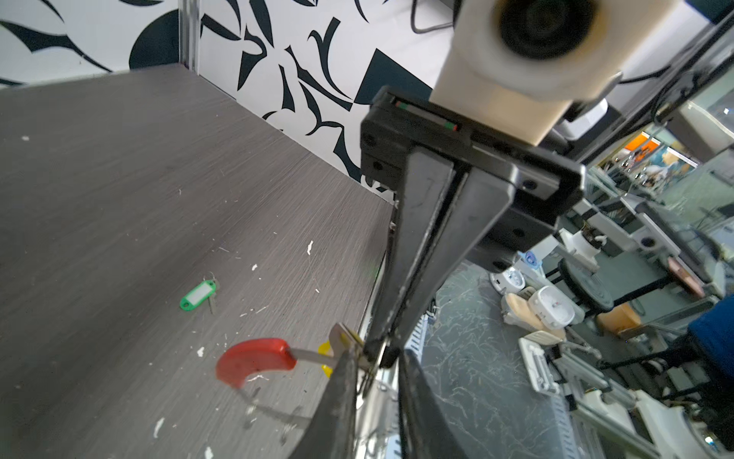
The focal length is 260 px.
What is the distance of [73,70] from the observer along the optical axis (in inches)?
20.63

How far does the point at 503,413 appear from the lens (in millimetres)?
483

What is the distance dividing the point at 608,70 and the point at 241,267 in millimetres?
474

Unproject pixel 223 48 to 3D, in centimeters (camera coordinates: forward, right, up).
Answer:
(71.0, -42.4, 44.3)

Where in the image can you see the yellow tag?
(325, 350)

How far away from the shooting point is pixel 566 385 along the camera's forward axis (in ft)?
1.98

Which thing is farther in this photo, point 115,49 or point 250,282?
point 115,49

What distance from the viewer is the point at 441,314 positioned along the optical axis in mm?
567

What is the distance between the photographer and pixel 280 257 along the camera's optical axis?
47.5cm

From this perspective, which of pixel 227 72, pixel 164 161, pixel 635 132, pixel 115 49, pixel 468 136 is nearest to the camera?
pixel 468 136

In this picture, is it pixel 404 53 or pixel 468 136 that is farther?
pixel 404 53

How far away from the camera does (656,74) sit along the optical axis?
510mm

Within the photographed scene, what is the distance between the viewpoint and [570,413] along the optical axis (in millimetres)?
558

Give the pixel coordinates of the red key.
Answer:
(255,364)

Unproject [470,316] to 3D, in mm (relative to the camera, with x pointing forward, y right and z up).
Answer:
(606, 222, -214)

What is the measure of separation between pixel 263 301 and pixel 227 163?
314 mm

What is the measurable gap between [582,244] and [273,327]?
4.154ft

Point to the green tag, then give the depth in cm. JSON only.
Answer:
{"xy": [197, 299], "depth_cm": 36.6}

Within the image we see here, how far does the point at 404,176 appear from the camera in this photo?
105 millimetres

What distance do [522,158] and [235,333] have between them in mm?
406
